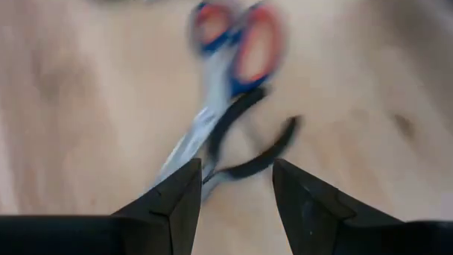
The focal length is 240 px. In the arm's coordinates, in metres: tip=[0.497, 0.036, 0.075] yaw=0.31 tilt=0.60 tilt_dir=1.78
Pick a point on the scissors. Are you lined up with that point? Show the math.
Scissors: at (235, 92)
Spot straight below the gripper: (223, 173)
Gap right in the image ≈ 0.010 m
Gap up in the image ≈ 0.064 m
Image right, in the arm's axes = (cos(yaw), sin(yaw)) = (cos(0.31), sin(0.31)) = (0.952, 0.305)
Image up, in the arm's axes = (-sin(yaw), cos(yaw)) = (-0.305, 0.952)
Move = gap right × image right + gap up × image up = 0.010 × (0.952, 0.305) + 0.064 × (-0.305, 0.952) = (-0.010, 0.064) m
Target = tip + move = (0.497, 0.036) + (-0.010, 0.064) = (0.487, 0.100) m
Distance to move = √((-0.010)² + 0.064²) = 0.065 m
Lined up (within 0.02 m)? 0.065 ≥ 0.02, so no
